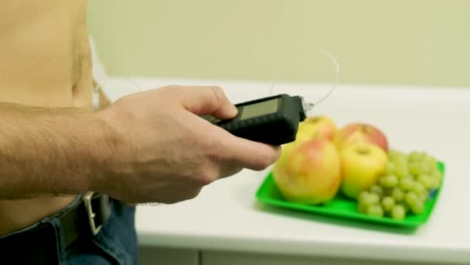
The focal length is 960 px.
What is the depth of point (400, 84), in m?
1.383
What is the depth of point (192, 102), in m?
0.814
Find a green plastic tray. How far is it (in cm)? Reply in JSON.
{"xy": [344, 205], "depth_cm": 114.7}
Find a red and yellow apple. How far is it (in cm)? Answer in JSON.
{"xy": [308, 171], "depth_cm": 111.8}
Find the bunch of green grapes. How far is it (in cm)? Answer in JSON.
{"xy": [401, 186], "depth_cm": 112.4}
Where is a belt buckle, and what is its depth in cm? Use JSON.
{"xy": [90, 212], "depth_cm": 89.0}
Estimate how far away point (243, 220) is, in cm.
112.3
